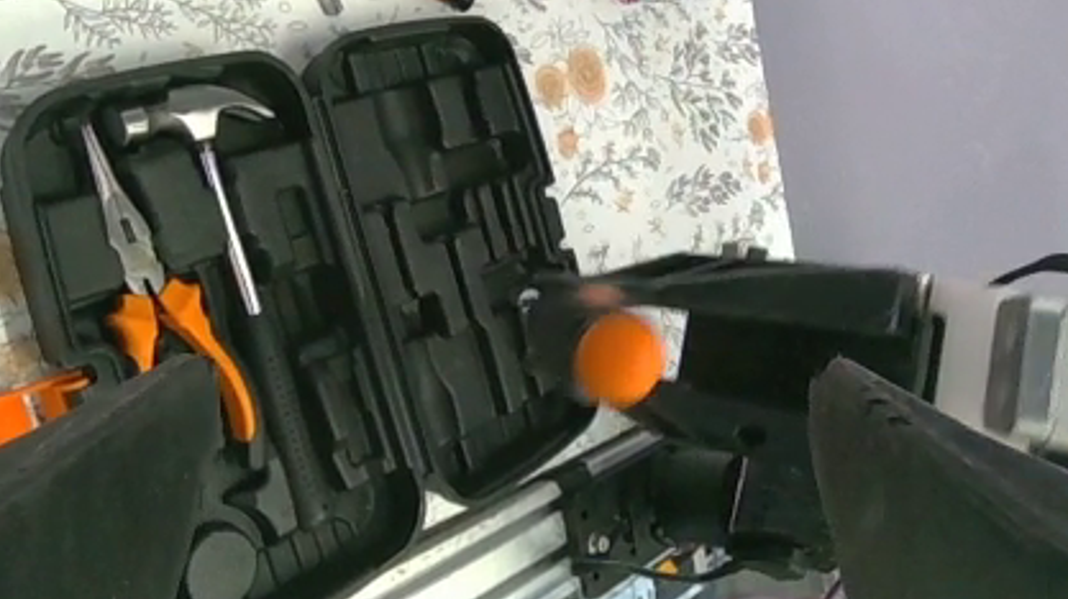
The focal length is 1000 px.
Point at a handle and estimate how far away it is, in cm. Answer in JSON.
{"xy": [280, 398], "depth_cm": 45.8}
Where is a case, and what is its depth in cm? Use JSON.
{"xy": [400, 221], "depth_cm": 51.8}
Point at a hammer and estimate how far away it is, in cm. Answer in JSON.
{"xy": [188, 111], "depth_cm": 43.5}
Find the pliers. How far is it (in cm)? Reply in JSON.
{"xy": [160, 303], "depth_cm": 42.1}
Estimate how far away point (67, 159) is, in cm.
40.9
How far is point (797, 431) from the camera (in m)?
0.322
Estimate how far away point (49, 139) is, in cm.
40.5
